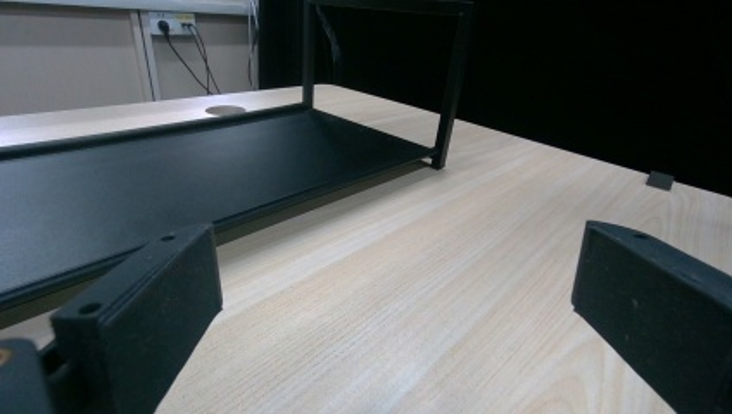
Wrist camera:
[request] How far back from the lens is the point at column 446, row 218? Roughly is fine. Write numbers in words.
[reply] thirty-one centimetres
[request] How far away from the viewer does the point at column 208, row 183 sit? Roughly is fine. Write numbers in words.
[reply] thirty centimetres
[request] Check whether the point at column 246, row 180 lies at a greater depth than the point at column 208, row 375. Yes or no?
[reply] yes
